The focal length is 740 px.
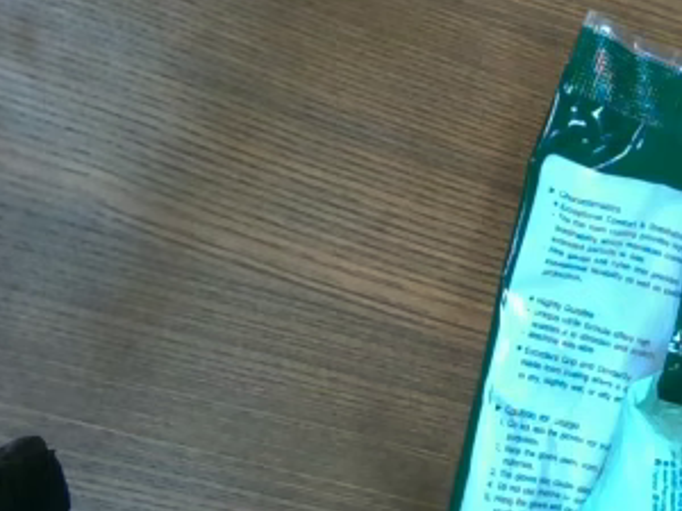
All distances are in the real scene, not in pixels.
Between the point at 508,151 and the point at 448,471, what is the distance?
10.2cm

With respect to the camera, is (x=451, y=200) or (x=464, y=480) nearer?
(x=464, y=480)

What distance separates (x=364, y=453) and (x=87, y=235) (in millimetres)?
104

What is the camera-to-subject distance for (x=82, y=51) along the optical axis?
0.24m

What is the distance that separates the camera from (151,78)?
0.777 feet

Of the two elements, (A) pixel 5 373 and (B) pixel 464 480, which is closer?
(B) pixel 464 480

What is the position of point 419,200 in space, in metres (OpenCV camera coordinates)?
(0.025, -0.017, 0.232)

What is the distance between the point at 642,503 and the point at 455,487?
5.3 cm

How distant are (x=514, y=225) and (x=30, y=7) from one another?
160 millimetres

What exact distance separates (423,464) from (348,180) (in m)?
0.09

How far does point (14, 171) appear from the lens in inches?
9.30

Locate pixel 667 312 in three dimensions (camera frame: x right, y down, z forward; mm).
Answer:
(98, 18, 210)

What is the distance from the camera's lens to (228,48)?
9.32 inches

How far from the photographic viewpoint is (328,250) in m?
0.23

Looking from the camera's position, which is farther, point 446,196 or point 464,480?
point 446,196

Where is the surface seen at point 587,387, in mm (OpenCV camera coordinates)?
(72, 39, 209)

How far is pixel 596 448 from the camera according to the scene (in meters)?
0.21

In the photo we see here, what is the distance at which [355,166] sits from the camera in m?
0.23

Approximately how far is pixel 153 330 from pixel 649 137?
6.36 inches

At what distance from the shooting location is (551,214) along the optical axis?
0.22m

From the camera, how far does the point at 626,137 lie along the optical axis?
21.9 centimetres
